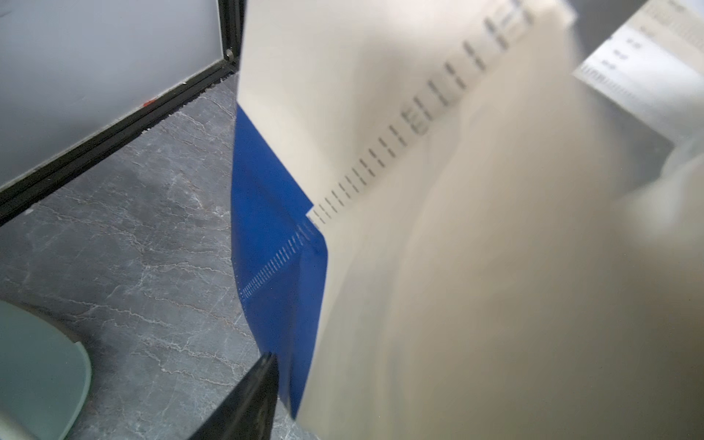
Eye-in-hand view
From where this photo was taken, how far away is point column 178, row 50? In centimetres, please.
Around 34.0 cm.
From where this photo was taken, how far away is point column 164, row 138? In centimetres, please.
Around 28.5 cm.
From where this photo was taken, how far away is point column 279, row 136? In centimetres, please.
Around 7.1 cm.
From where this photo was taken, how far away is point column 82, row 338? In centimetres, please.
Around 19.7 cm.
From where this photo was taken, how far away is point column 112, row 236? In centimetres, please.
Around 23.1 cm.
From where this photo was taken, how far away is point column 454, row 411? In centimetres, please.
Around 6.7 cm.
